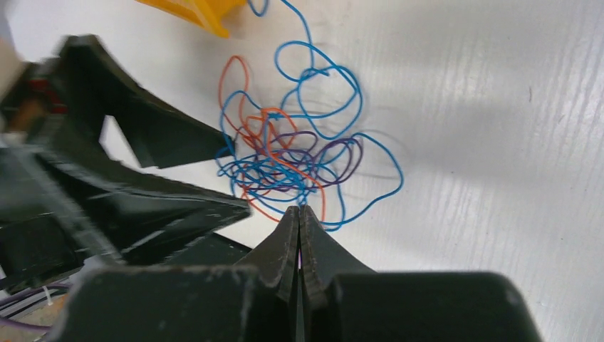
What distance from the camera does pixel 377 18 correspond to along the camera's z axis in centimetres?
19.2

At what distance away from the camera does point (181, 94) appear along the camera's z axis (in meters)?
0.312

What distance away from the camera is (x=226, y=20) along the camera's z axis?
257 mm

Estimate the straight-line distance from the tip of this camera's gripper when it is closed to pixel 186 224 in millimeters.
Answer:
81

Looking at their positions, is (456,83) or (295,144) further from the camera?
(295,144)

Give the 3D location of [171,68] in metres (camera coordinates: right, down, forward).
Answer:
(-0.133, -0.107, 0.310)

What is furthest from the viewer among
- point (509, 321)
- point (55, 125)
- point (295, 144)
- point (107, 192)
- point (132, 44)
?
point (132, 44)

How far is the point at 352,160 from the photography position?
22.7 cm

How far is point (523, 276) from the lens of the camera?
18.4 centimetres

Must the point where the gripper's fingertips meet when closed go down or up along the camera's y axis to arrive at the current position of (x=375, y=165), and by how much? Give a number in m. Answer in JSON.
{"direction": "up", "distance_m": 0.024}

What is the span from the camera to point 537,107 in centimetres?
16.0

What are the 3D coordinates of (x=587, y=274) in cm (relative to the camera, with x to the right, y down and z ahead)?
(15.6, 5.5, 16.7)

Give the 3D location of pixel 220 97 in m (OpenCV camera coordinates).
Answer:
(-0.076, -0.070, 0.284)

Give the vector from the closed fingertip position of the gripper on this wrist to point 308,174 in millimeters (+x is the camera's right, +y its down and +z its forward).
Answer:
(6, -17, 101)

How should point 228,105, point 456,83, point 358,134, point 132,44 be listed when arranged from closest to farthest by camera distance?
1. point 456,83
2. point 358,134
3. point 228,105
4. point 132,44

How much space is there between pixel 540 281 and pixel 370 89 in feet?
0.511

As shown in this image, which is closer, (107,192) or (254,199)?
(107,192)

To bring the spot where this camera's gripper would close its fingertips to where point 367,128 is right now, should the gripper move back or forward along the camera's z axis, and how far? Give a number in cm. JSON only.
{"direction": "forward", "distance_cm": 6.5}

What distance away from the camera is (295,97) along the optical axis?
0.785ft

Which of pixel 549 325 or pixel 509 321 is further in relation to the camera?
pixel 549 325

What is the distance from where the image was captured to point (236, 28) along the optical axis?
0.829 feet

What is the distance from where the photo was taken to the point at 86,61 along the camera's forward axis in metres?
0.184

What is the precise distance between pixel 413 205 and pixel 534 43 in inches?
4.41

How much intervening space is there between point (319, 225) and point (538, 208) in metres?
0.139

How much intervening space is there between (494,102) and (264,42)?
0.167 meters

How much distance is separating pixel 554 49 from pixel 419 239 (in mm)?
132

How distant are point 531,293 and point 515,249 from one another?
0.030 metres
